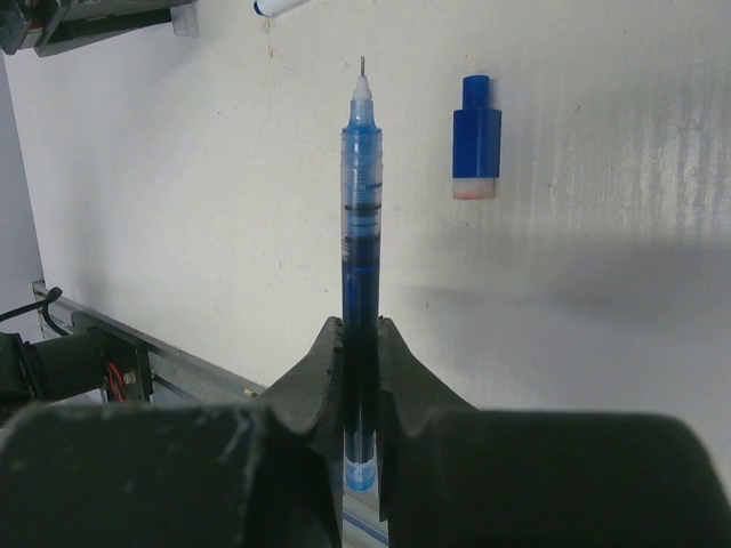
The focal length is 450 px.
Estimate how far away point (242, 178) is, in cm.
25.7
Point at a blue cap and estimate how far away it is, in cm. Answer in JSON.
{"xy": [478, 122], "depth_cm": 14.5}
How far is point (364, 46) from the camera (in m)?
0.183
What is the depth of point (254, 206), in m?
0.254
